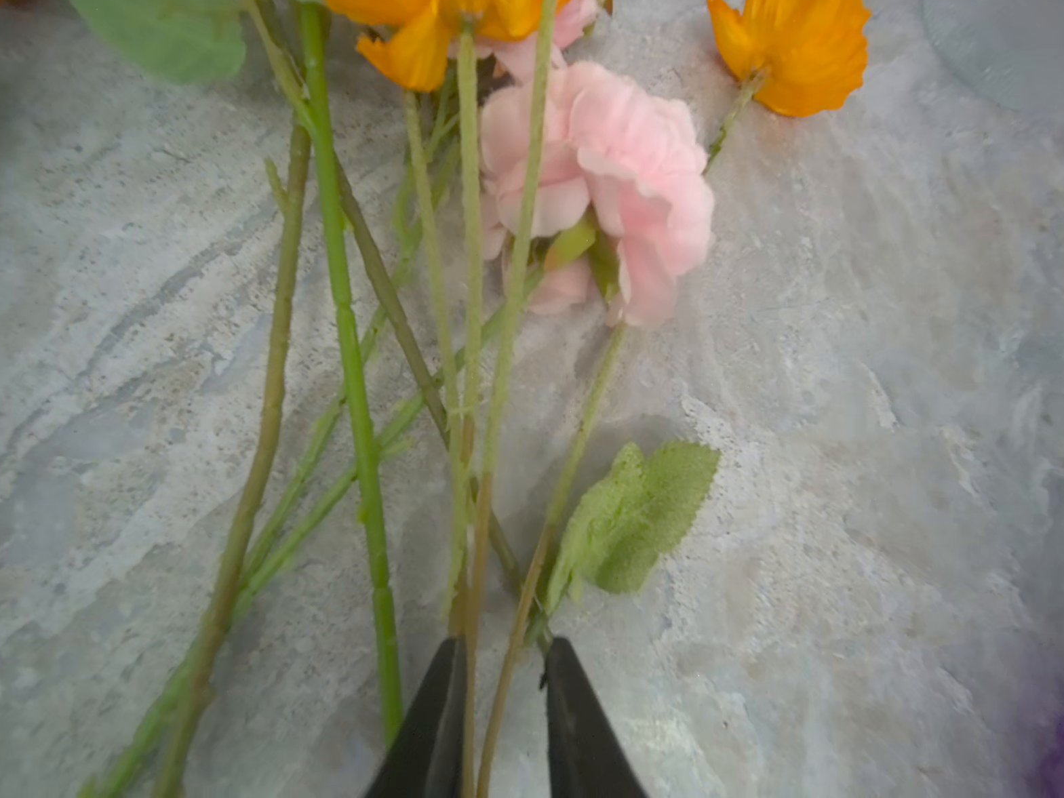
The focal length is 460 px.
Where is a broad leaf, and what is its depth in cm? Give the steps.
Position in the image: (169, 25)
Edge pixels: (96, 33), (241, 33)
Span in the image = 241 - 96 = 145 px
Actual span ≈ 3.8 cm
Distance from the camera = focal length * actual span / span in the image = 460 * 3.8 / 145 = 12.1 cm
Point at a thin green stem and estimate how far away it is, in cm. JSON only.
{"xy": [210, 641], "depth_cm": 11.0}
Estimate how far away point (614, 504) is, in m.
0.132
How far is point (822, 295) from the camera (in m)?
0.182
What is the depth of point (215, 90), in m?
0.156
